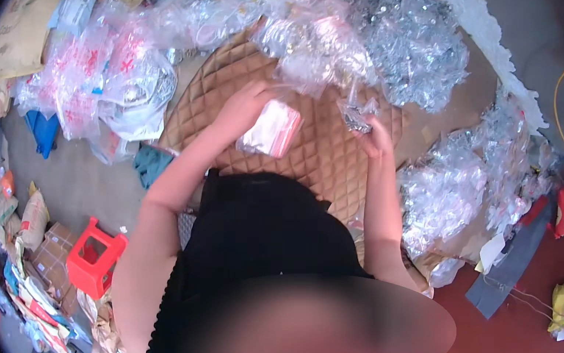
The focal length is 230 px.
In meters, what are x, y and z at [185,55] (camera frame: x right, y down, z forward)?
(-0.266, -0.315, 0.497)

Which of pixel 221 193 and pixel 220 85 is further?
pixel 220 85

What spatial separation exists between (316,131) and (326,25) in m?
0.295

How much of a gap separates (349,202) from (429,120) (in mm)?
405

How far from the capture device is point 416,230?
0.722m

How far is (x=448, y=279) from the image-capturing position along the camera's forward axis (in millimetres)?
1179

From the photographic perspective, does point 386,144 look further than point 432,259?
No

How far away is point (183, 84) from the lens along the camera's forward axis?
54.4cm

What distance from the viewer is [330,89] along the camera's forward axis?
0.562 m

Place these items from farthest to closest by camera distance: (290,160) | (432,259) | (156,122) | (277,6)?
(432,259), (290,160), (156,122), (277,6)

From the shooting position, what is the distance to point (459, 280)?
113.2 centimetres

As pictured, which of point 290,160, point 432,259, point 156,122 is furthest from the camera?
point 432,259

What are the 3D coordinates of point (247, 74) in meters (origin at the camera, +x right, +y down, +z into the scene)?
(-0.094, -0.259, 0.536)

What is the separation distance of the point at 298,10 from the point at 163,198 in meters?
0.488

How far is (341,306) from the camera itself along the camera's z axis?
11.18 inches

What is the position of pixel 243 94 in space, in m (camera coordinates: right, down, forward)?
(-0.074, -0.152, 0.399)

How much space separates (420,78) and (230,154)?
584mm

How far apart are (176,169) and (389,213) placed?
0.418m

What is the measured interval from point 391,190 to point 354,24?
1.406ft

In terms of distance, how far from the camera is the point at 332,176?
0.668 m

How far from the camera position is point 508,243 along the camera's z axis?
876 mm

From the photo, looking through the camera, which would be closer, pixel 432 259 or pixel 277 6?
pixel 277 6

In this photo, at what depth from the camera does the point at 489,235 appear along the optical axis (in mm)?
919
